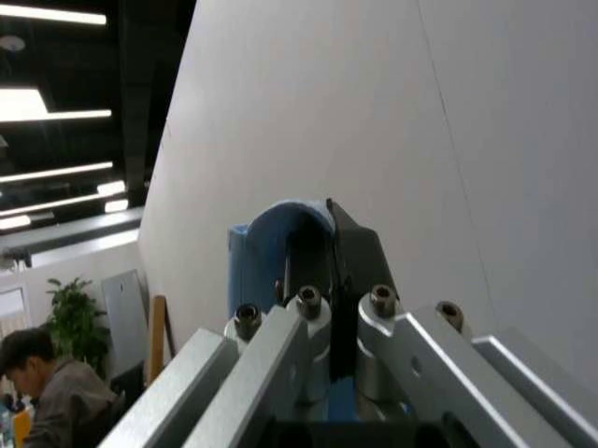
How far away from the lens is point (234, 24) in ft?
3.900

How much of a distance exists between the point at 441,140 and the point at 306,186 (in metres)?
0.443

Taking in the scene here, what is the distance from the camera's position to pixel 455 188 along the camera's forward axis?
56.7 centimetres

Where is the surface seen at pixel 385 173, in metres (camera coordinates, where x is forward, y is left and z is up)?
(0.694, -0.205, 0.091)

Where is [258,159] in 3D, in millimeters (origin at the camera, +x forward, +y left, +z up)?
(1178, 146, 195)

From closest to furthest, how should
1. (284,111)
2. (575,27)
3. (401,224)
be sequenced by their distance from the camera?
(575,27) < (401,224) < (284,111)

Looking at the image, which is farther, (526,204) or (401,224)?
(401,224)

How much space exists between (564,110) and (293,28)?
2.234 ft

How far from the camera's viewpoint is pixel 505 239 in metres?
0.508

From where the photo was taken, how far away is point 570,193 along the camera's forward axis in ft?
1.412

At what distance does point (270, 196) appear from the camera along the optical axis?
1143 mm

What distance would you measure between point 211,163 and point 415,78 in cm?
121.5

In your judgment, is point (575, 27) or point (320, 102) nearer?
point (575, 27)

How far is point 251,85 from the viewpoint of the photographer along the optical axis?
1.137m

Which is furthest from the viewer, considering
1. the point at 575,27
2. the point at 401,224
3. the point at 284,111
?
the point at 284,111

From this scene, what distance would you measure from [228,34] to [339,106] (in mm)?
700

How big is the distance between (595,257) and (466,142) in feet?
0.719

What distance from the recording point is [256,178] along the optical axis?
1.217m

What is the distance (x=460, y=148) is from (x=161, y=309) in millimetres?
3687

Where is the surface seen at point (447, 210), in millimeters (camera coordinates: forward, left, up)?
(588, -295, 23)

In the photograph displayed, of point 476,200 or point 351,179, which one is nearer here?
point 476,200

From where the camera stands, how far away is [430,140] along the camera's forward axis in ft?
1.948

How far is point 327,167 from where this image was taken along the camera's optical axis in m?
0.854
